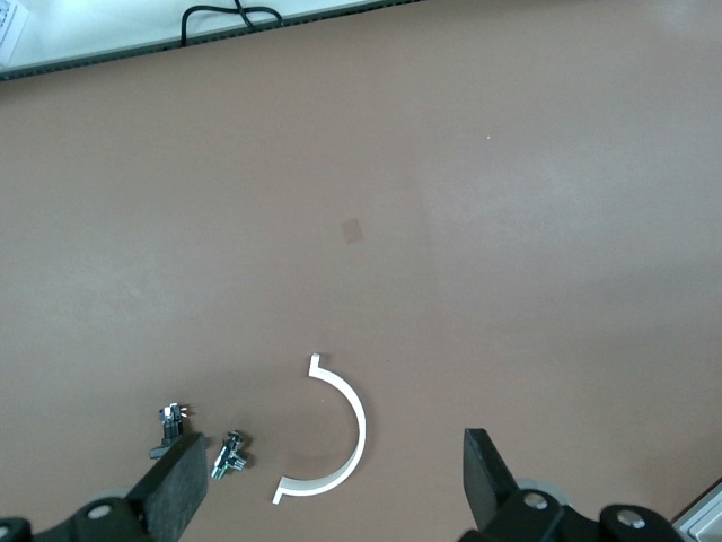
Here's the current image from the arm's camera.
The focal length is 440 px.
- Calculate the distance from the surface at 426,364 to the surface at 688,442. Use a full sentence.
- The direct distance between the surface at 426,364 and the surface at 688,442 works out to 35.4 centimetres.
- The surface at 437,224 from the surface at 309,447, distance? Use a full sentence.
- The real-world distance between the surface at 437,224 and the surface at 309,447 is approximately 33.4 centimetres.
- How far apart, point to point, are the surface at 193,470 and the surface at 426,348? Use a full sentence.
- distance from the surface at 193,470 to the surface at 426,348 is roughly 44.8 centimetres
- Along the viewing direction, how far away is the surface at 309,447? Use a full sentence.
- The surface at 309,447 is at a depth of 56.6 centimetres.
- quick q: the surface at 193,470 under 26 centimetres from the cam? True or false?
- true
